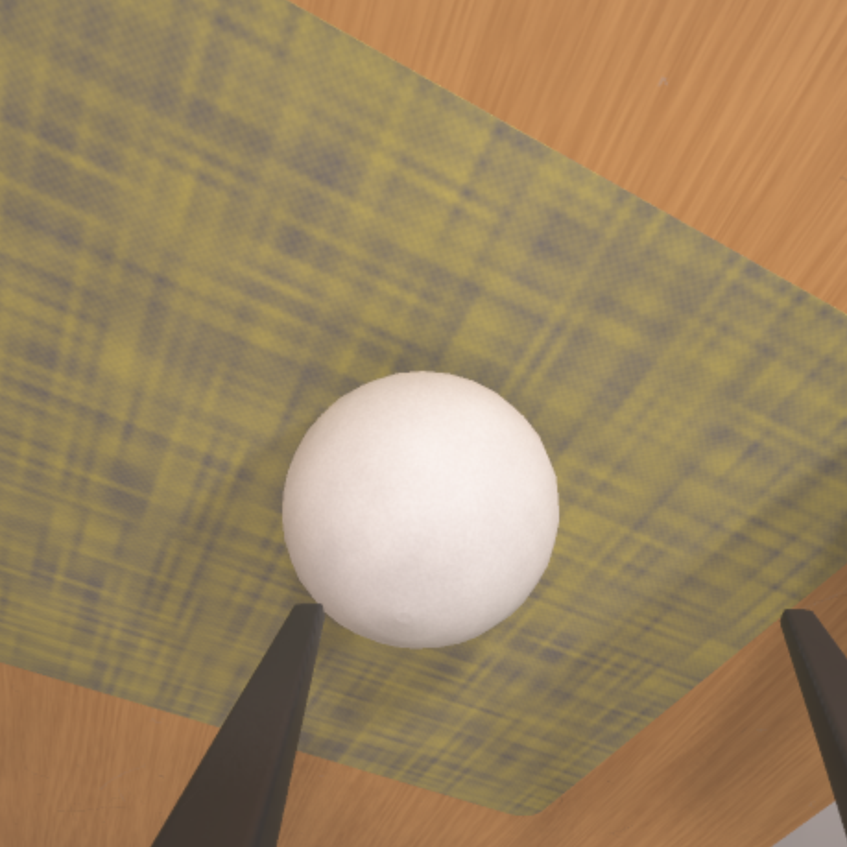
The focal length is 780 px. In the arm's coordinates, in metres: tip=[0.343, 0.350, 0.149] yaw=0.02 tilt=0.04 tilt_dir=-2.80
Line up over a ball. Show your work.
Ball: at (419, 510)
Spot straight below the gripper: (549, 366)
Offset right in the picture ≈ -0.026 m
Offset up in the picture ≈ 0.003 m
Picture right, in the arm's axes = (cos(yaw), sin(yaw)) = (cos(0.02), sin(0.02)) = (1.000, 0.020)
Picture up, in the arm's axes = (-sin(yaw), cos(yaw)) = (-0.020, 1.000)
Move = offset right × picture right + offset up × picture up = -0.026 × (1.000, 0.020) + 0.003 × (-0.020, 1.000) = (-0.026, 0.002) m
New position = tip + move = (0.343, 0.350) + (-0.026, 0.002) = (0.317, 0.352) m
Distance to move = √((-0.026)² + 0.002²) = 0.026 m
Already lined up (within 0.02 m)? 0.026 ≥ 0.02, so no
